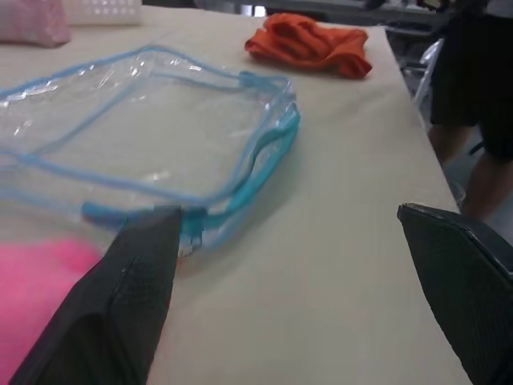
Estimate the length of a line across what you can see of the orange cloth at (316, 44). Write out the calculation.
Physical size ≈ 16.0 cm
Opposite edges: (257, 32), (365, 55)
Size in the image = √((365 − 257)² + (55 − 32)²) = 110 px
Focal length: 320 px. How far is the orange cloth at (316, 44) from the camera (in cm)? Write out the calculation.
Distance = focal length × physical size / size in the image = 320 × 16.0 / 110 = 46.5 cm
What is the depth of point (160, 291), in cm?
7.7
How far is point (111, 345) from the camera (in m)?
0.060
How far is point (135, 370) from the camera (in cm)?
6.4
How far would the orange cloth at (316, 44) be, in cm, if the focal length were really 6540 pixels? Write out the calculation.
Distance = focal length × physical size / size in the image = 6540 × 16.0 / 110 = 951.3 cm
